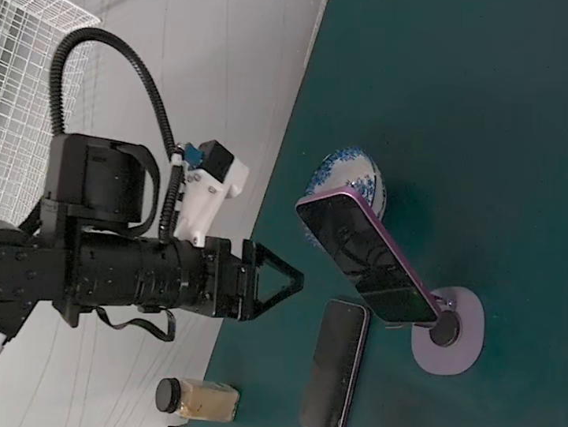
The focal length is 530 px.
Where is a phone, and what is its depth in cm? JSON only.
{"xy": [339, 218], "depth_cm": 42.3}
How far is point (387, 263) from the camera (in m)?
0.44
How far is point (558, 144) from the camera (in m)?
0.49
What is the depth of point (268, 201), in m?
0.82
